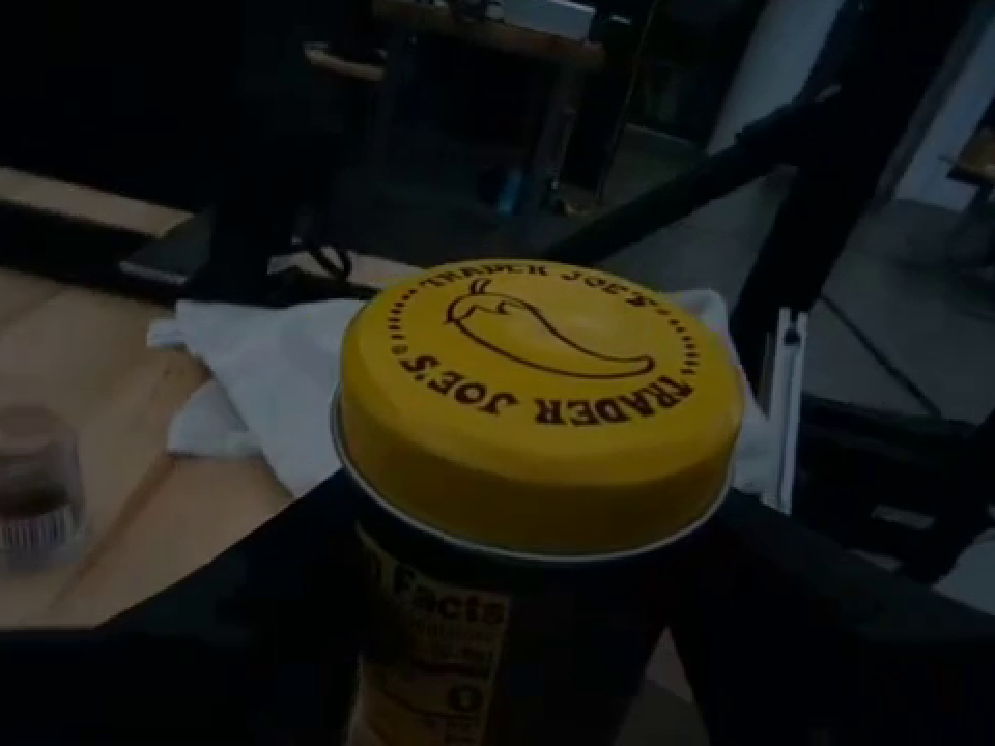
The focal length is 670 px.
Input: The yellow lid — how wide is it in reality (m)?
Output: 0.04m.
Input: What's the range from the camera to the yellow lid (m)?
Output: 0.07m.
